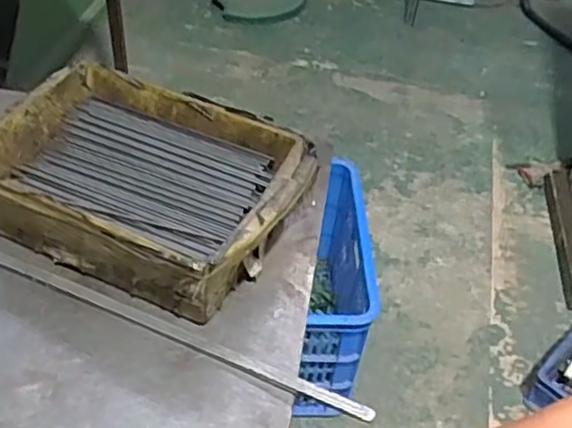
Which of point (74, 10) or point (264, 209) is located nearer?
point (264, 209)

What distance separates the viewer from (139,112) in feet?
2.03

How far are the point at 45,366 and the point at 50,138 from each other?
0.22m

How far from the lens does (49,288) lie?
0.52 metres

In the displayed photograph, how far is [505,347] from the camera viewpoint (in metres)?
1.37

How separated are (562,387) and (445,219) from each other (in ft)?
1.65

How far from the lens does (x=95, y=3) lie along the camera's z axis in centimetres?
201.0

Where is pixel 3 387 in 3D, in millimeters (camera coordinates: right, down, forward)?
(-197, 122, 461)

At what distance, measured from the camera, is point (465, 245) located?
1.58m

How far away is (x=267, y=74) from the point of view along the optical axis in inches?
78.90

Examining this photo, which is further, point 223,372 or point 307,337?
point 307,337

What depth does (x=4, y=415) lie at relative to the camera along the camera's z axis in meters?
0.45

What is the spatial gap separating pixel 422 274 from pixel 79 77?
1037mm

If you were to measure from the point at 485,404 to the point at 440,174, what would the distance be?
2.229 feet

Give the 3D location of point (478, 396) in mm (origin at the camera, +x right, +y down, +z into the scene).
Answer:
(370, 350, 1278)

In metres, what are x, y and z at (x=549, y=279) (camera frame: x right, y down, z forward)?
(0.597, 0.148, 1.508)

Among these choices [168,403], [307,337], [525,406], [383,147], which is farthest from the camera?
[383,147]

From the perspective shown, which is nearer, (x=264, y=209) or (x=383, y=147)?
(x=264, y=209)

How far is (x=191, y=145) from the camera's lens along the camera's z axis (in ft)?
1.94

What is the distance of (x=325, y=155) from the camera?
690 millimetres

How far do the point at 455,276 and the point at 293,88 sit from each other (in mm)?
770

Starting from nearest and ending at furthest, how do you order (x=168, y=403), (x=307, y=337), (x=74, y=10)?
1. (x=168, y=403)
2. (x=307, y=337)
3. (x=74, y=10)

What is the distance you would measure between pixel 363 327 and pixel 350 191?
0.35 meters
